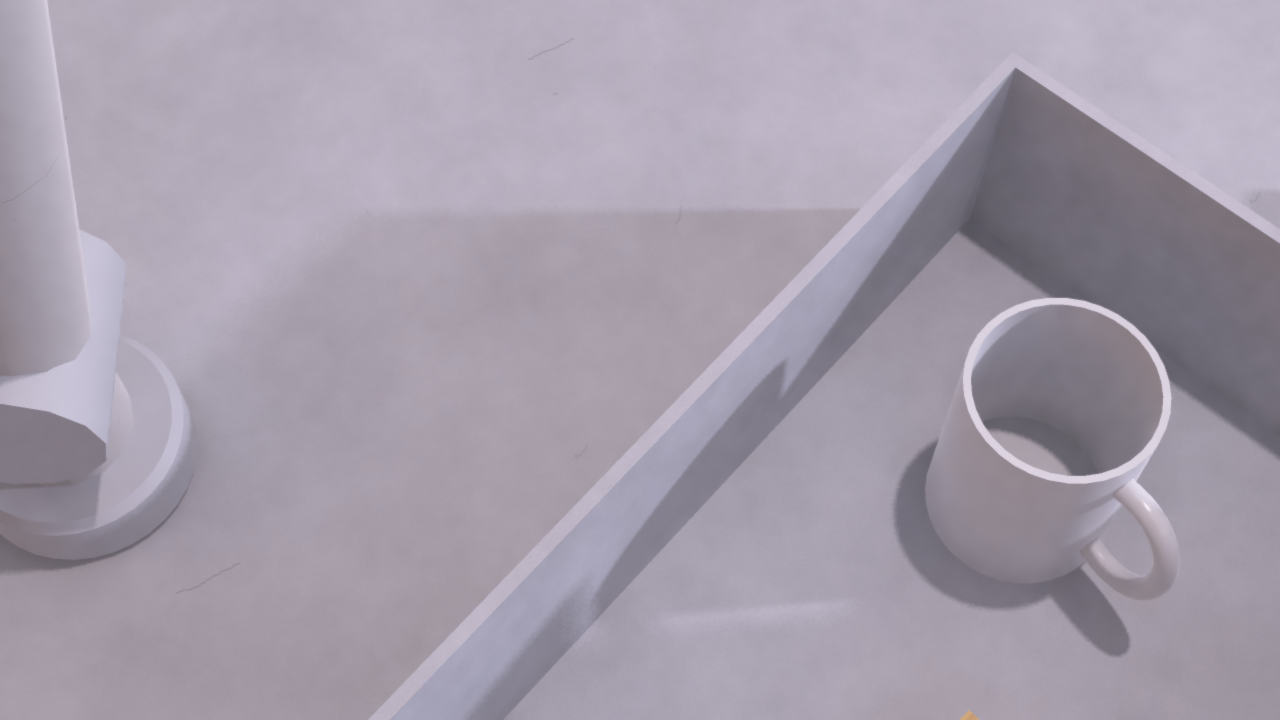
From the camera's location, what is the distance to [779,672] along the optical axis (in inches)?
30.21

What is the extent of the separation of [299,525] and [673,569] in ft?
0.524

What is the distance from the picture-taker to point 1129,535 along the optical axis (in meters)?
0.795

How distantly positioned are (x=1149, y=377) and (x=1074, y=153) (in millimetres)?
107

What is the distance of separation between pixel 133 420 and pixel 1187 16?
0.534 meters

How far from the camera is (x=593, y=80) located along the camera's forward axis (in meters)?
0.904

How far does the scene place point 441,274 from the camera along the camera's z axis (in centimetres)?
85.5

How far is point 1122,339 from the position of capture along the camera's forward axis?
729mm

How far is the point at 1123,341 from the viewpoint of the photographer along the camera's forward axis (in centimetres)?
72.9

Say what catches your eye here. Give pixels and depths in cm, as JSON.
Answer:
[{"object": "mug", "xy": [1056, 420], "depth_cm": 80.8}]

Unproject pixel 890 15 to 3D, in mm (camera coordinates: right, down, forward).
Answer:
(123, -169, 922)

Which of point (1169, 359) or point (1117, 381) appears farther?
point (1169, 359)

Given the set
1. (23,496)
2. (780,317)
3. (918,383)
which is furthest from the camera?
(918,383)

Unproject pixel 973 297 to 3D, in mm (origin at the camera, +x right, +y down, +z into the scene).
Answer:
(150, -28, 847)

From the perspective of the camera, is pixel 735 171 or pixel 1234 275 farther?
pixel 735 171

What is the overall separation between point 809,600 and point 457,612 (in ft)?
0.479

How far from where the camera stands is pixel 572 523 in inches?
26.42

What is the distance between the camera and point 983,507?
2.422 feet
